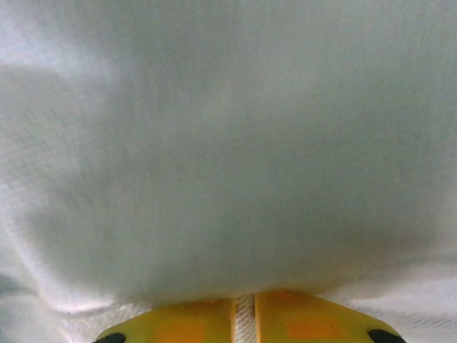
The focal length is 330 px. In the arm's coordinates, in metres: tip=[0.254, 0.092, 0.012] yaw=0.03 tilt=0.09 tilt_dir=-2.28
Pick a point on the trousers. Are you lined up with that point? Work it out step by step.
Trousers: pixel (239, 124)
Going straight down, the gripper lands at: (245, 296)
Error right in the image: about 0.000 m
Error up in the image: about 0.052 m
Image right, in the arm's axes = (cos(yaw), sin(yaw)) = (cos(0.03), sin(0.03)) = (1.000, 0.030)
Image up, in the arm's axes = (-sin(yaw), cos(yaw)) = (-0.030, 1.000)
Move = error right * image right + error up * image up = 0.000 * (1.000, 0.030) + 0.052 * (-0.030, 1.000) = (-0.002, 0.052) m
Target = tip + move = (0.254, 0.092) + (-0.002, 0.052) = (0.252, 0.144) m
Distance to move = sqrt((-0.002)^2 + 0.052^2) = 0.052 m
Lined up (within 0.02 m)? 0.052 >= 0.02, so no
